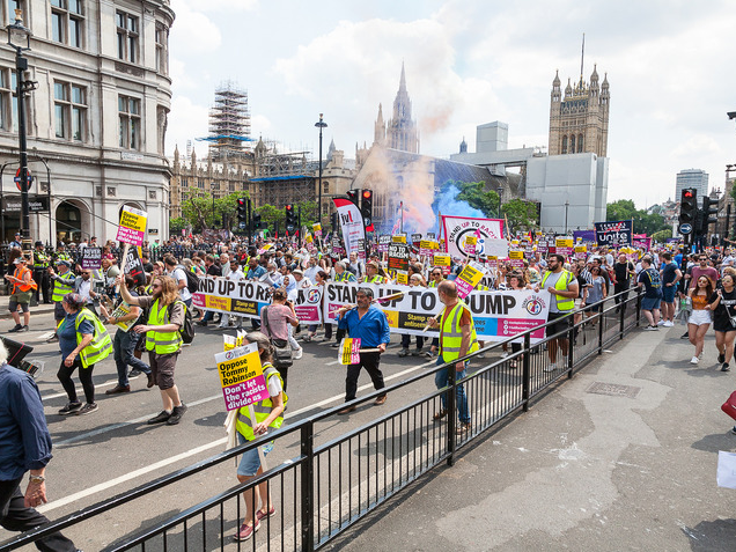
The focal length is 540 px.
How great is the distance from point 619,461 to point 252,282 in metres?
9.40

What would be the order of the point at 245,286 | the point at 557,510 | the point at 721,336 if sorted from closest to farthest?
the point at 557,510, the point at 721,336, the point at 245,286

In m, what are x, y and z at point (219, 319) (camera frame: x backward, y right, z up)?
(-14.88, -4.09, -1.21)

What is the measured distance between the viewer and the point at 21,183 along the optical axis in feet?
53.7

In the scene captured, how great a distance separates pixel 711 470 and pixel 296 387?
5600mm

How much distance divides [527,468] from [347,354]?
2.57 meters

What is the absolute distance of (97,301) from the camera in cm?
864

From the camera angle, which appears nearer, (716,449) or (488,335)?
(716,449)

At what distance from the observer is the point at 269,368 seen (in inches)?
173

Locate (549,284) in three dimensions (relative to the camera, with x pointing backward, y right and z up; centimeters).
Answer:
(-972, 328, -15)

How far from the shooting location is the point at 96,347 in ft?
23.2

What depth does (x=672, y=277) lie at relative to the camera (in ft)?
43.6

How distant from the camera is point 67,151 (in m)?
28.0

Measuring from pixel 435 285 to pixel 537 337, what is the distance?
2587 millimetres

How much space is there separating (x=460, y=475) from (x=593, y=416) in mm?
2612

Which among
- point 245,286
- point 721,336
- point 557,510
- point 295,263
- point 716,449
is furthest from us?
point 295,263

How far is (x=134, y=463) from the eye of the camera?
227 inches

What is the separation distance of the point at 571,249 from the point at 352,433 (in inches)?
705

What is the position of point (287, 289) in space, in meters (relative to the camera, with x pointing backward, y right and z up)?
(-12.23, -1.82, -0.32)

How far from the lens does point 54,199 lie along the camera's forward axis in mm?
27635

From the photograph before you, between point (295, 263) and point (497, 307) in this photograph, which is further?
point (295, 263)

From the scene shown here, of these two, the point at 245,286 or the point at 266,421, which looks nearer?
the point at 266,421

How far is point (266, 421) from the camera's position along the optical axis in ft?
13.5
